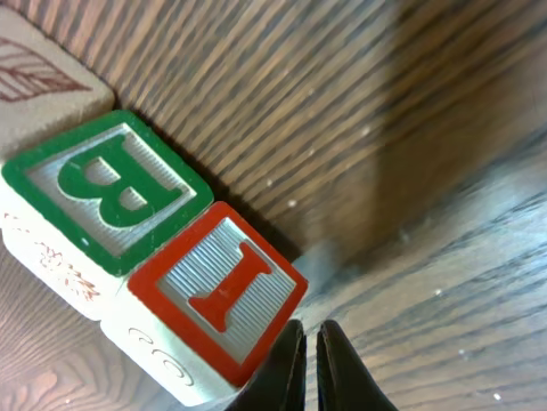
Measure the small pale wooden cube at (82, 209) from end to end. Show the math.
True size: about 4.1 cm
Edge pixels: (29, 266), (154, 135)
Size in pixels = sqrt((154 - 29)^2 + (266 - 135)^2) = 181 px
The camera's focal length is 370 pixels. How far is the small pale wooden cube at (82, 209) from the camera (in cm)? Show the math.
Depth = focal length * true size / size in pixels = 370 * 4.1 / 181 = 8.4 cm
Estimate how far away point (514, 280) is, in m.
0.08
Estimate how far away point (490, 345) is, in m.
0.10
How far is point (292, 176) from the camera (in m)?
0.09
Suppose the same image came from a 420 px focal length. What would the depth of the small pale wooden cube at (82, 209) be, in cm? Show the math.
Depth = focal length * true size / size in pixels = 420 * 4.1 / 181 = 9.5 cm
